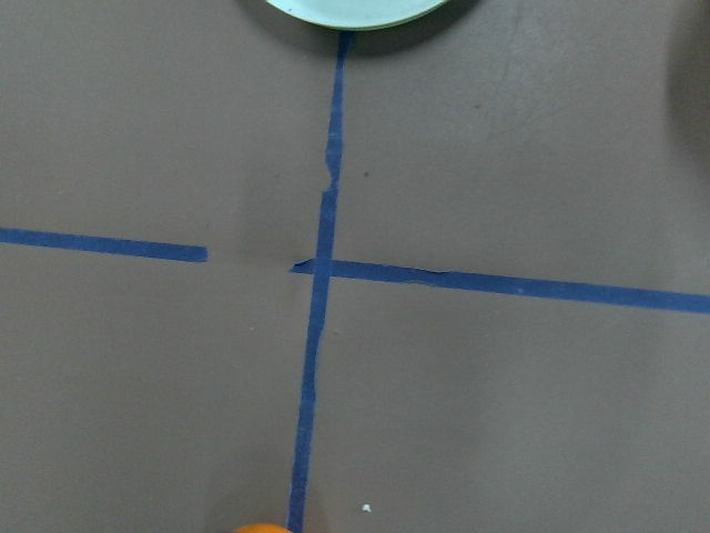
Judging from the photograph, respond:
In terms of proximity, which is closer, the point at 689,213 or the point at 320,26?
the point at 689,213

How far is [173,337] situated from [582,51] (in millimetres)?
294

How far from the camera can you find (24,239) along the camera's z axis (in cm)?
33.4

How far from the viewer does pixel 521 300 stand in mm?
289

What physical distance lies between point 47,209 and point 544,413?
0.330 metres

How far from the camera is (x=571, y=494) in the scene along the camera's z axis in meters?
0.280

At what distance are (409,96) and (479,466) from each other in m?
0.217

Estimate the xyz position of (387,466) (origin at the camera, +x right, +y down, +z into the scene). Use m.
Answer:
(0.018, 0.116, 0.294)

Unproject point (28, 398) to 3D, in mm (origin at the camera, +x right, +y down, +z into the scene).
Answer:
(-210, 85, 327)

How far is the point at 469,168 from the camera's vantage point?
0.296m

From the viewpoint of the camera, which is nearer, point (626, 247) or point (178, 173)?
point (626, 247)

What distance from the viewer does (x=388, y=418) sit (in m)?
0.295

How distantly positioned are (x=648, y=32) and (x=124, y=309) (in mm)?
349

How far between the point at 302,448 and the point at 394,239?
13.4 cm

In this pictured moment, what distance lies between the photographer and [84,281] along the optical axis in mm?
326

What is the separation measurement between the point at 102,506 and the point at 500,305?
0.271m

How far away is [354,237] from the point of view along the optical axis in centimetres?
30.3

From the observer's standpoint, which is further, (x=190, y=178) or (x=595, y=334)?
(x=190, y=178)

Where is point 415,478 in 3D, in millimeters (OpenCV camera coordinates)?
(34, 121, 291)

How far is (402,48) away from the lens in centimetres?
30.6

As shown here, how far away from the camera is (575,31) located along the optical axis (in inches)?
11.51
